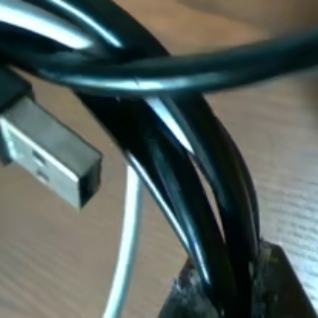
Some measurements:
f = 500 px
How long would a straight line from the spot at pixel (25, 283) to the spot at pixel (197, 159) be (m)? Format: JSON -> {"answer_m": 0.288}
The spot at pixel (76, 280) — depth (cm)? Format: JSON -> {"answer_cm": 30.0}
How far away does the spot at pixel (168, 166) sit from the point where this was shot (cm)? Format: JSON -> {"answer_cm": 8.2}
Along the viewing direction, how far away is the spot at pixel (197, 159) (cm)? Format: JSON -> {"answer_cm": 8.2}
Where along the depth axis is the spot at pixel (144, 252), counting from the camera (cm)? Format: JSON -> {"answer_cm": 25.4}
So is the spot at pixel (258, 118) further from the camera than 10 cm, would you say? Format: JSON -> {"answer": true}
